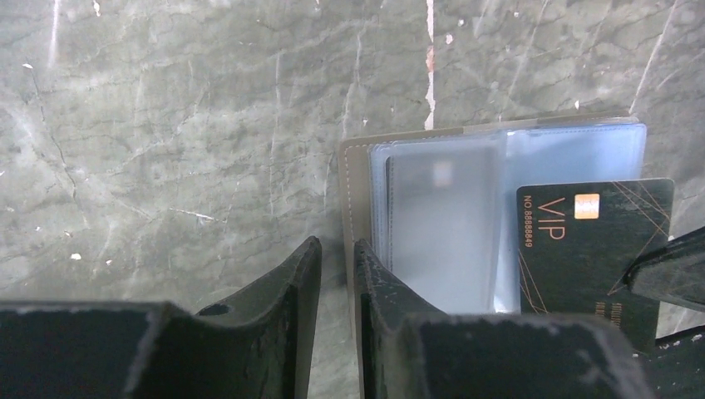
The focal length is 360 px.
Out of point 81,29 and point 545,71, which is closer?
point 81,29

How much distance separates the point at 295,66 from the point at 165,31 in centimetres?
4.7

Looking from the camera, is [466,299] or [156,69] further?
[466,299]

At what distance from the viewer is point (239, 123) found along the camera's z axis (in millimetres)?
141

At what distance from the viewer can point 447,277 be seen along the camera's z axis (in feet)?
0.578

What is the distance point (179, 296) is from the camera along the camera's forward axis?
15.0cm

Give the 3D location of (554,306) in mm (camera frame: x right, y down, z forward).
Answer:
(93, 48, 163)

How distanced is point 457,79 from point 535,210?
6.8 cm

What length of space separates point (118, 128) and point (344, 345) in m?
0.137

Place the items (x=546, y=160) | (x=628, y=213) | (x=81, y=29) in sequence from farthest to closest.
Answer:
(x=546, y=160) > (x=628, y=213) > (x=81, y=29)

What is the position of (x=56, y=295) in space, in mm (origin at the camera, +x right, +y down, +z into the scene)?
(-114, 36, 137)

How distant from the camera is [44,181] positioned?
127 mm

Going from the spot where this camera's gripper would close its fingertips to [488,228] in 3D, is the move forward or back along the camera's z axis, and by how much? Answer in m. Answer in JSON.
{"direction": "forward", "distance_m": 0.025}

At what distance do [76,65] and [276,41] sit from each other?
0.227 feet

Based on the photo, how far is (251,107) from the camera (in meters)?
0.141

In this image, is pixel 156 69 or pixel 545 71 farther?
pixel 545 71

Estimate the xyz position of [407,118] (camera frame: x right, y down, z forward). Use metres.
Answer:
(0.025, -0.037, 0.160)

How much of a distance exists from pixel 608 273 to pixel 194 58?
0.188 meters

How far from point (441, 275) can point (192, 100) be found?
5.28 inches

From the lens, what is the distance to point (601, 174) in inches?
6.74

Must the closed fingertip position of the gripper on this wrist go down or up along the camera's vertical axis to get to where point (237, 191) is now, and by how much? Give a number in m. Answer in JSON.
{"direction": "up", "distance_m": 0.022}

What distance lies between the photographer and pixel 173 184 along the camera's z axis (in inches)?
5.48

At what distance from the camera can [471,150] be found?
0.163 meters

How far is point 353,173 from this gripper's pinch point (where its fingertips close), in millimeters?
32

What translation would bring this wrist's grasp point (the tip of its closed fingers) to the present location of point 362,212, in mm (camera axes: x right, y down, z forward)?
(11, -13, 12)

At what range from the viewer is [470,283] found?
0.180 m

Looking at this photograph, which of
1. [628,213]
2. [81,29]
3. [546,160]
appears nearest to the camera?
[81,29]
